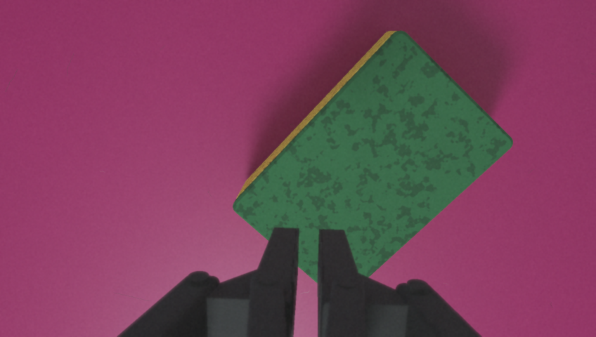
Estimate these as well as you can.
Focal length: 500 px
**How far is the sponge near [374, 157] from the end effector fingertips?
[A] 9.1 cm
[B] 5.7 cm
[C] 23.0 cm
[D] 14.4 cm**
[B] 5.7 cm

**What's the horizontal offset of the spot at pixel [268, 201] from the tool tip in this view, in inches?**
0.6 in to the left

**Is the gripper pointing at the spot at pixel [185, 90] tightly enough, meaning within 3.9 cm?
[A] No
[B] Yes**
[A] No

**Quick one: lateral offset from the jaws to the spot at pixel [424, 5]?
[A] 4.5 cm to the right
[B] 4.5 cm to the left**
[A] 4.5 cm to the right

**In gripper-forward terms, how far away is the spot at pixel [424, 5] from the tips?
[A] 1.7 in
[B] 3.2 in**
[B] 3.2 in

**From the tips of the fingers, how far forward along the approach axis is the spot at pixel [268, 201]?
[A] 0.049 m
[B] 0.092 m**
[A] 0.049 m

